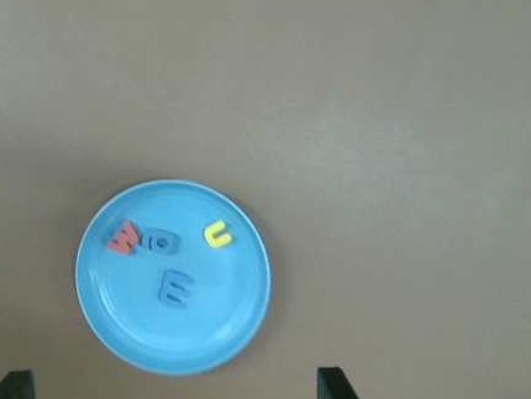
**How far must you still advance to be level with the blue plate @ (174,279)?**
Estimated 327 mm.

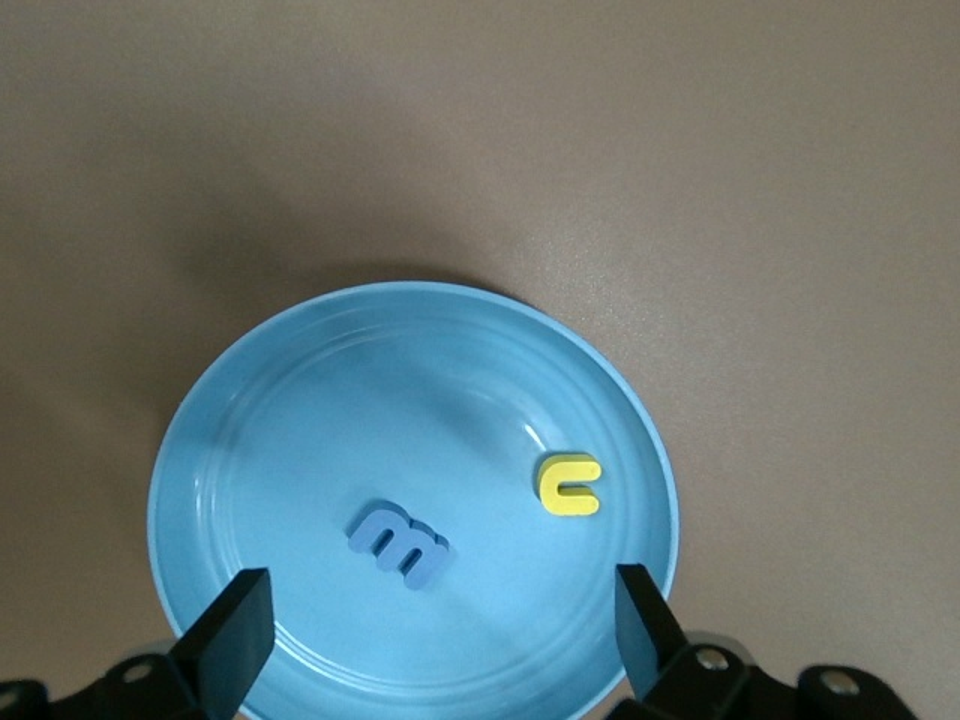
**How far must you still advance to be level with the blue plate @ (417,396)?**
Estimated 67 mm.

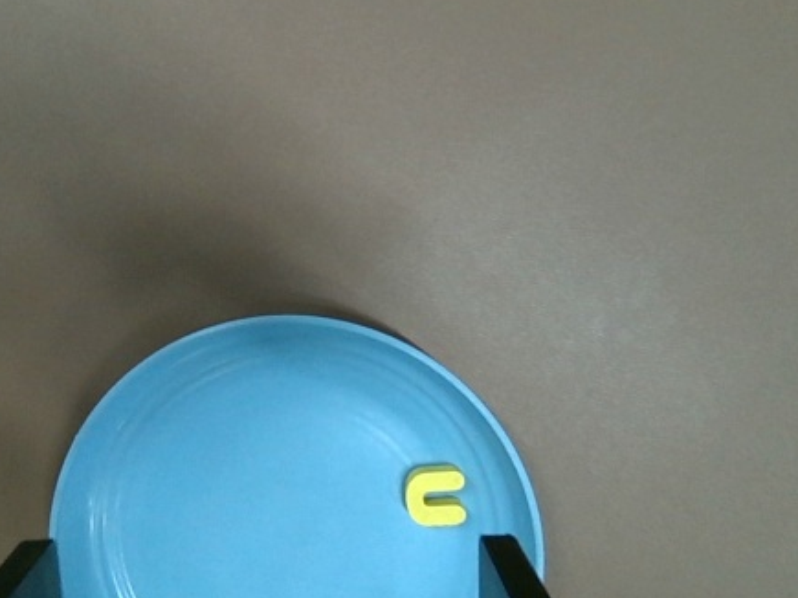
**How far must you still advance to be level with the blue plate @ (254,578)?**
Estimated 130 mm.

